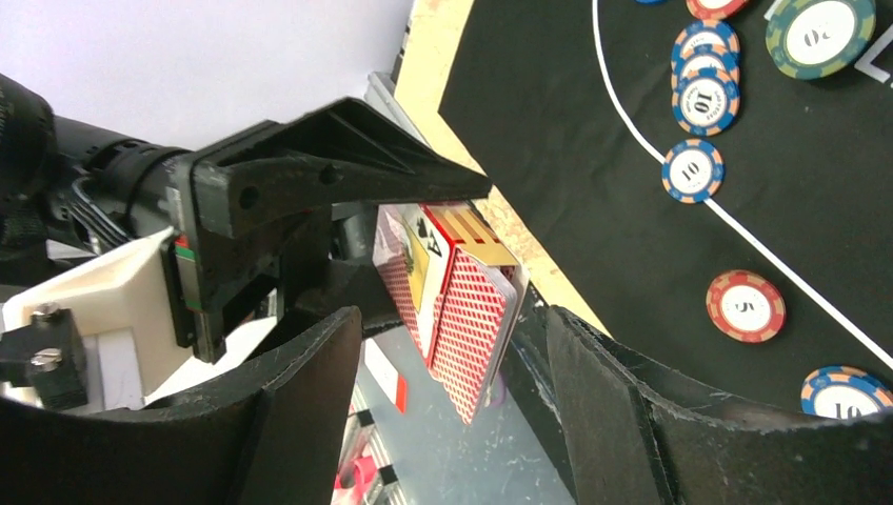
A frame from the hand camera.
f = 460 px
**With the gripper opened to 1.9 cm, will the blue-rimmed chip at pixel (693,173) fit between the fingers? Return a boolean.**
False

**Estimate the distance from the camera to the blue-rimmed chip at pixel (693,173). In centimeters, please. Tell me briefly.**
About 28.8 cm from the camera.

**Using depth, how far is the blue-rimmed chip at pixel (693,173) from the green chip at pixel (819,31)? In centimeters, please. Tell me briefly.**
They're about 9.4 cm apart.

**Say the depth of the green chip at pixel (819,31). In centimeters, please. Tell me briefly.**
About 21.3 cm from the camera.

